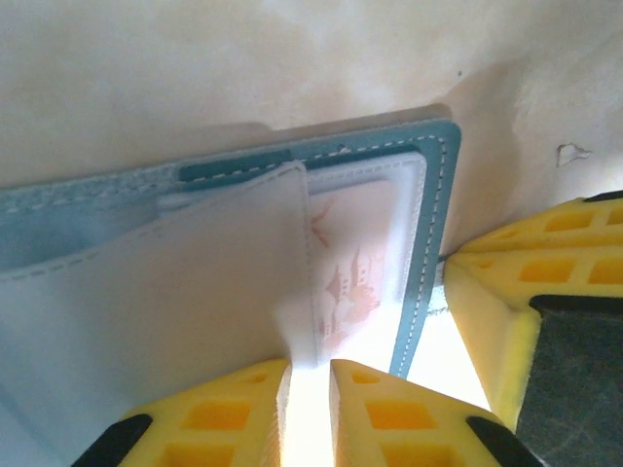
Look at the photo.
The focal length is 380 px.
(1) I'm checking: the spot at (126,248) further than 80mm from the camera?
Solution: no
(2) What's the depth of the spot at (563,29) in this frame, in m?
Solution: 0.08m
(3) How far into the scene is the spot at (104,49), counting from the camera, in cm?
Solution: 5cm
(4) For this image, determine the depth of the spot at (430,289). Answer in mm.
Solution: 107mm
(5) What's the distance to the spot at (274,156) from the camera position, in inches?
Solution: 3in
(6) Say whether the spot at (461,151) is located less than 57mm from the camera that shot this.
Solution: no
